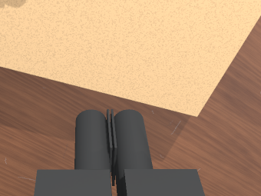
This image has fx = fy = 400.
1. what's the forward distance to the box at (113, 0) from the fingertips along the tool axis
Around 0.086 m
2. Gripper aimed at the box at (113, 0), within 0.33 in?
No
